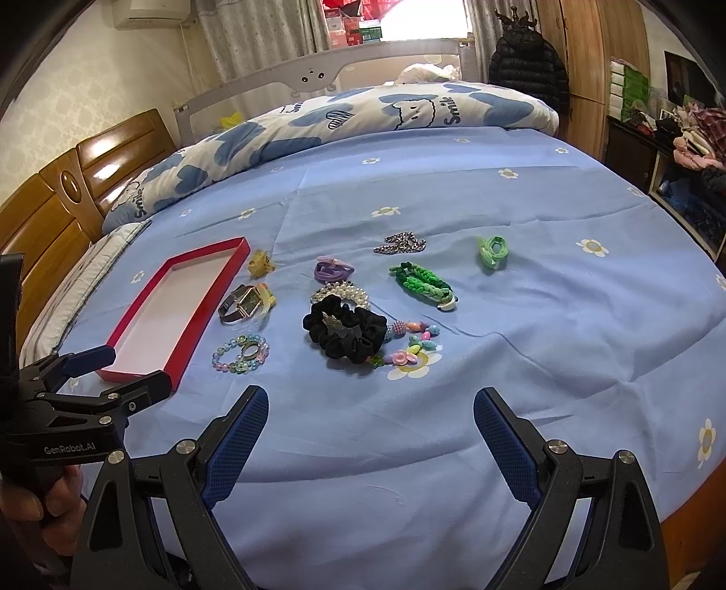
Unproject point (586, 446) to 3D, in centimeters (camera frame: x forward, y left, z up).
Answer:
(14.4, -16.3, -10.1)

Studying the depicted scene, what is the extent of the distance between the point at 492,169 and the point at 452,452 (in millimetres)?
595

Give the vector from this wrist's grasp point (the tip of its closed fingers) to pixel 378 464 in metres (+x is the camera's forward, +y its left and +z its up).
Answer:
(0.046, -0.006, -0.071)

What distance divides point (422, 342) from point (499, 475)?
13.1cm

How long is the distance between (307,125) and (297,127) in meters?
0.04

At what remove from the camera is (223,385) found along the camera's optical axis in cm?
25.0

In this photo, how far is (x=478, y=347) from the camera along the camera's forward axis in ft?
0.71

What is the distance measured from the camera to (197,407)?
23.1 cm

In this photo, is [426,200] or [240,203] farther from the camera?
[240,203]

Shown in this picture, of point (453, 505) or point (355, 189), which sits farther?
point (355, 189)

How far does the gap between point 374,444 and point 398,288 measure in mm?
178

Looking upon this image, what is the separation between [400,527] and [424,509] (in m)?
0.02

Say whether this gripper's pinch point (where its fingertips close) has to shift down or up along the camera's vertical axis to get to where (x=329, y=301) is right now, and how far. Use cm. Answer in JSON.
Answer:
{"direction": "up", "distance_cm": 4.6}

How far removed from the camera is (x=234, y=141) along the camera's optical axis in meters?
0.81

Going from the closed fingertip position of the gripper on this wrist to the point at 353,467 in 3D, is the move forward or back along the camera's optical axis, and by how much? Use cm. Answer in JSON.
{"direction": "forward", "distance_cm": 4.7}

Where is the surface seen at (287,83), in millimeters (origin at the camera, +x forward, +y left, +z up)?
(1180, 480, 1340)

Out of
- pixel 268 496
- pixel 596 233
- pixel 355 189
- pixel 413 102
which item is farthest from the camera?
pixel 413 102

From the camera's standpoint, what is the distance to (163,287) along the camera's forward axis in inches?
16.92

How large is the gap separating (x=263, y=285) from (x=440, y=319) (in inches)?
9.10

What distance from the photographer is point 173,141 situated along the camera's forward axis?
1287 millimetres

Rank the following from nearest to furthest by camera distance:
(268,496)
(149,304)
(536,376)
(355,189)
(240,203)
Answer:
(268,496) < (536,376) < (149,304) < (355,189) < (240,203)

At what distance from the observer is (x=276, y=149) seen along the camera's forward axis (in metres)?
0.82

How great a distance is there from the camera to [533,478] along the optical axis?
0.06m

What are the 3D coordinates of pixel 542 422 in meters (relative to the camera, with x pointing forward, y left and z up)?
(0.171, -0.132, -0.085)

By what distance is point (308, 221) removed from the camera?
0.47m

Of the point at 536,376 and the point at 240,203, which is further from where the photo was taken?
the point at 240,203

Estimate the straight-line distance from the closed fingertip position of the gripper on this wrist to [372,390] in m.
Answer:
0.09
